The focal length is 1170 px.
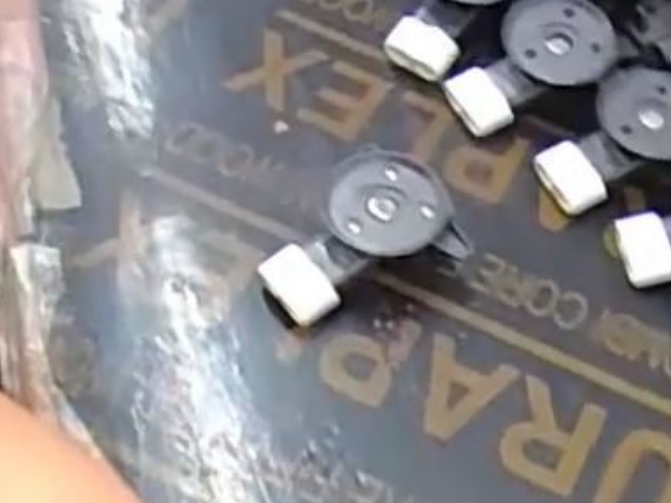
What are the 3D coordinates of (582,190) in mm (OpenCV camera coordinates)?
(95, -24, 445)

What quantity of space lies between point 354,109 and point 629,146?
112 mm

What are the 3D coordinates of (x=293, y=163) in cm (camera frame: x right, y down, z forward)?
(-1.5, -3.4, 45.5)

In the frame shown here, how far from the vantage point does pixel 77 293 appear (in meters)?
0.419

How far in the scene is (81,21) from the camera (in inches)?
19.53

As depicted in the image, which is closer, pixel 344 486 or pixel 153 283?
pixel 344 486

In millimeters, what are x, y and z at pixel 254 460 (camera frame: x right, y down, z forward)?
(-25, 66, 386)

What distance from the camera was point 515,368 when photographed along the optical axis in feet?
1.337

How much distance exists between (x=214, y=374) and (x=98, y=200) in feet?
0.277

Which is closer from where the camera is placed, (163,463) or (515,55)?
(163,463)

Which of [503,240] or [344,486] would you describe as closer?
[344,486]

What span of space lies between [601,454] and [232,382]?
0.413 ft

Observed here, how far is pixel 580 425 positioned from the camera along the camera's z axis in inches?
15.55

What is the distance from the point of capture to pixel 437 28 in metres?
0.480

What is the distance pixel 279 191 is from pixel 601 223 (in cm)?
12.3

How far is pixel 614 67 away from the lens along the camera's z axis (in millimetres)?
458

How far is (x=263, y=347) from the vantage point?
410mm

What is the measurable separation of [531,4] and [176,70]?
144mm

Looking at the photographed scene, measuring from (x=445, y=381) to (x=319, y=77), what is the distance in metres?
0.147

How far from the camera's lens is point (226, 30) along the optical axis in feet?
1.611

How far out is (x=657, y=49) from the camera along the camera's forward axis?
1.534ft
